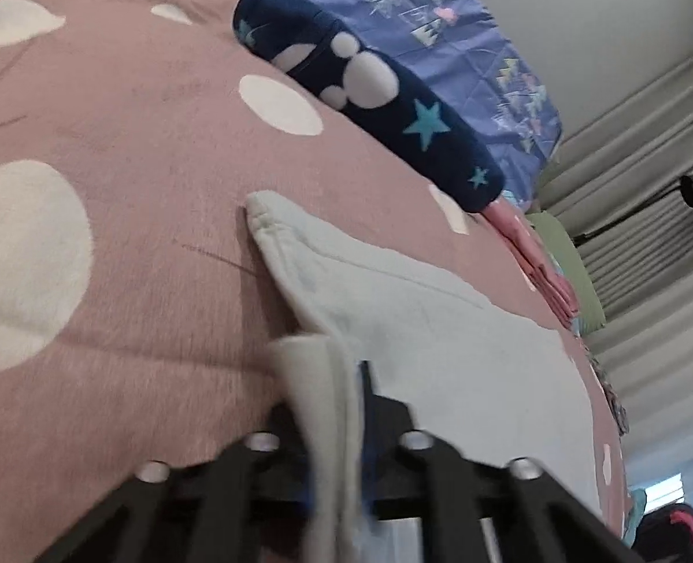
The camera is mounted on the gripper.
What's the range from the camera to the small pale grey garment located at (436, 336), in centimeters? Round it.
About 18 centimeters.

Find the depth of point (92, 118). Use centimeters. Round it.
About 11 centimeters.

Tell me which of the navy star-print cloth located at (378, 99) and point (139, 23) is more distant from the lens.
the navy star-print cloth located at (378, 99)

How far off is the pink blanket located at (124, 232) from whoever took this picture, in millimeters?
That's 100 millimeters.

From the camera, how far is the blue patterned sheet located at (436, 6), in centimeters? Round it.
Roughly 78 centimeters.

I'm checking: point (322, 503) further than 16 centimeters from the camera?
No.

